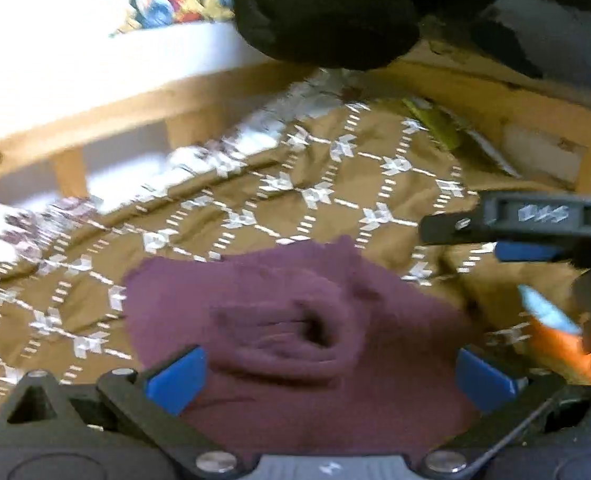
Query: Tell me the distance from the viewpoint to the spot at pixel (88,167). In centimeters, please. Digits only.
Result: 53.5
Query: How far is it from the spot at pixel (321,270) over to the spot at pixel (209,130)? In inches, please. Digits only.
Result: 13.8
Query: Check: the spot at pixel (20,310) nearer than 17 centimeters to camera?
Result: no
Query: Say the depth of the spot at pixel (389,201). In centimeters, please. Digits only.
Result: 43.3
